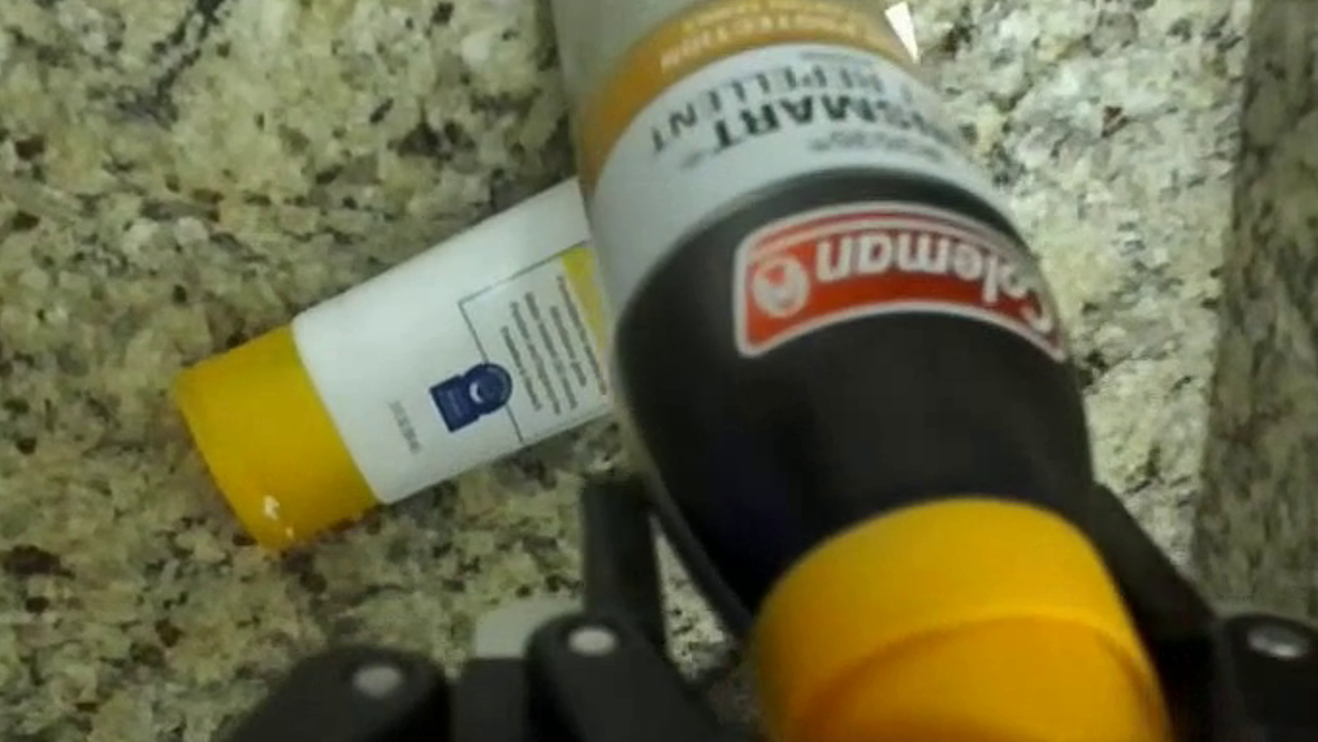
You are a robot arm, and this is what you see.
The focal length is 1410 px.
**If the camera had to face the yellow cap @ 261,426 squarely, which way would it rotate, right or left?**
Left.

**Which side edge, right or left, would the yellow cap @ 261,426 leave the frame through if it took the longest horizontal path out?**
Right.

